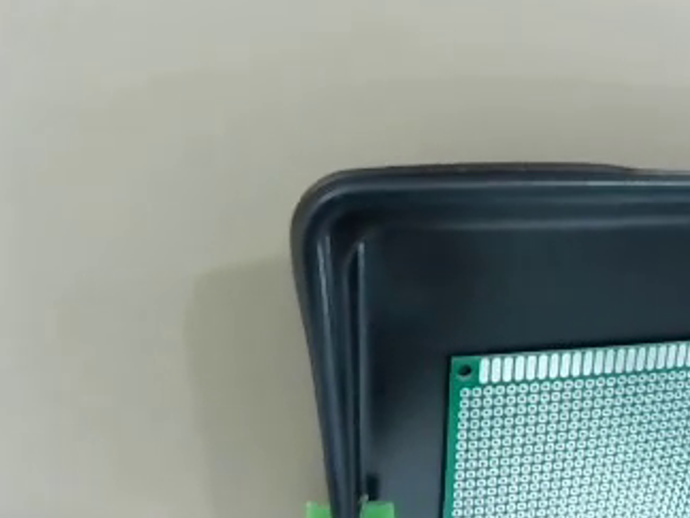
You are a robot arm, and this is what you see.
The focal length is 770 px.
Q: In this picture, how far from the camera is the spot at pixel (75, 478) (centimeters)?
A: Roughly 15.9 cm
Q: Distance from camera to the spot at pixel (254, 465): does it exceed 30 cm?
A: No
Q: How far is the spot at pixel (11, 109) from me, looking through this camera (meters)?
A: Roughly 0.134 m
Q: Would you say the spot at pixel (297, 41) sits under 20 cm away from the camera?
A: Yes
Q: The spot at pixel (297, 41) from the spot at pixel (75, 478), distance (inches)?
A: Roughly 4.1 in
